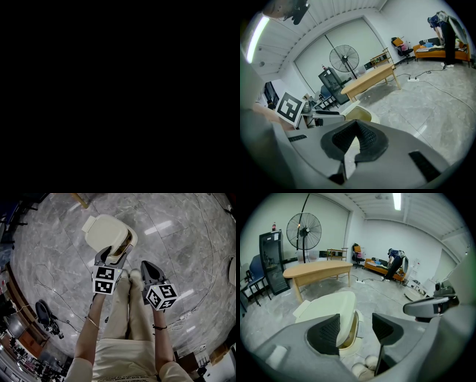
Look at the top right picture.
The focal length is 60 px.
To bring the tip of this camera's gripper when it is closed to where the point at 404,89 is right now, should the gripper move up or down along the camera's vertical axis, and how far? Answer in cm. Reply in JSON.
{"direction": "up", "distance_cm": 11.7}

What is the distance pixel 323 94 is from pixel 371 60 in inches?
78.48

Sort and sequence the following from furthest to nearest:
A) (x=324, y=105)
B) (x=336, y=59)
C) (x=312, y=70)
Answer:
1. (x=312, y=70)
2. (x=324, y=105)
3. (x=336, y=59)

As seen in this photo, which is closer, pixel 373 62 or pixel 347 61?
pixel 347 61

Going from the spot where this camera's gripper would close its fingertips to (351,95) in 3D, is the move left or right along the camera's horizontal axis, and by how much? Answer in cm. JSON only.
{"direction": "left", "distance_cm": 8.0}

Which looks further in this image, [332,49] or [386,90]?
[332,49]

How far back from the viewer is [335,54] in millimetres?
1197

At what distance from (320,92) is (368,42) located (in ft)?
8.283

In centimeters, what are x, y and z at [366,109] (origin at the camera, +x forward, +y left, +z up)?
(34.4, -5.5, -10.0)

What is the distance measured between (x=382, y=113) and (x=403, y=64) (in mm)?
2142

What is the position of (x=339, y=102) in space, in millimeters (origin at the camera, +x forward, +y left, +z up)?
(1570, 532, -266)

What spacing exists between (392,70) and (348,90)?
708 mm

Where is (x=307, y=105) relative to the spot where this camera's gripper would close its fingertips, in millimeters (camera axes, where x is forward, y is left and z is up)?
(24, 141, 17)

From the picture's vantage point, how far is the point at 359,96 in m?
1.488

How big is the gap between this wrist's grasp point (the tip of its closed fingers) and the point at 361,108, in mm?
297

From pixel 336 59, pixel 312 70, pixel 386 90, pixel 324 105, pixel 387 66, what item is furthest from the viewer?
pixel 312 70

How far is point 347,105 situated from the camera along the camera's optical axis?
1.432 metres

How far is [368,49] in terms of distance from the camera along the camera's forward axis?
175.9 cm

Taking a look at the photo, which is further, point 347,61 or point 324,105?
point 324,105

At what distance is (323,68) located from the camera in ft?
4.459

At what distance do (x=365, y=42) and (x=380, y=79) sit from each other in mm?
1941

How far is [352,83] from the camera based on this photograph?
101.8 centimetres

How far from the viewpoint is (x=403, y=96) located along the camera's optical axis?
67.8 cm

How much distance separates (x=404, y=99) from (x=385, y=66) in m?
0.567

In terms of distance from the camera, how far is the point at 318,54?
1.597 meters

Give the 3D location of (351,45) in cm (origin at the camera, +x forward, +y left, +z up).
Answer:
(165.5, 22.0, 173.4)

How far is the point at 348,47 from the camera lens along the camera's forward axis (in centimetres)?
117.7
